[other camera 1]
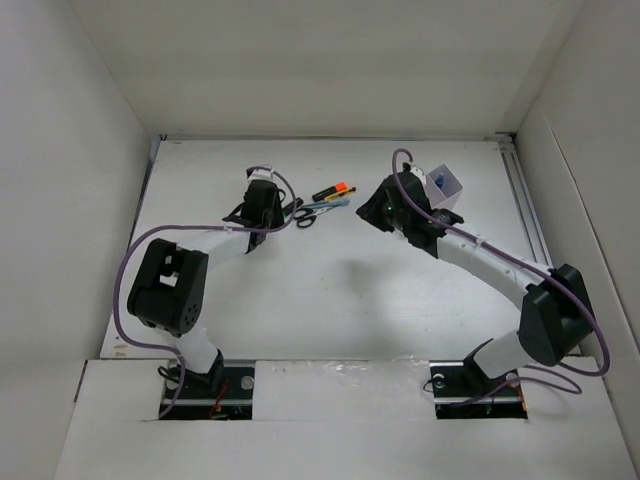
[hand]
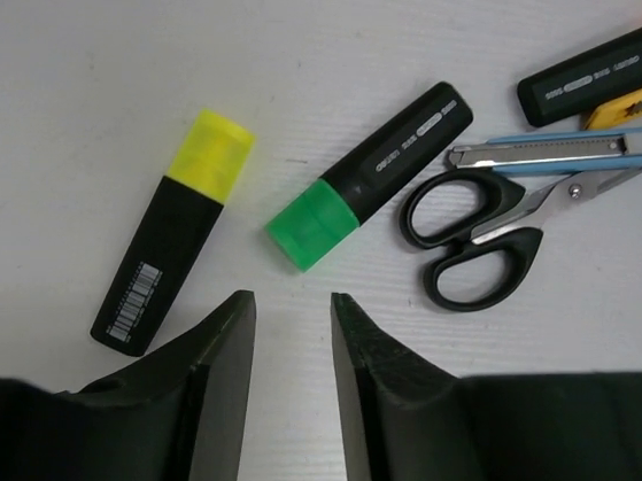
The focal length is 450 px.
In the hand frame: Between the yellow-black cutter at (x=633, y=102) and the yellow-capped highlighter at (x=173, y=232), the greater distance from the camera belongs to the yellow-black cutter.
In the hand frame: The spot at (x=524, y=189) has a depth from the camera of 20.9 cm.
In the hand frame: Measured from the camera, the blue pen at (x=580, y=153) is 21.1 cm away.
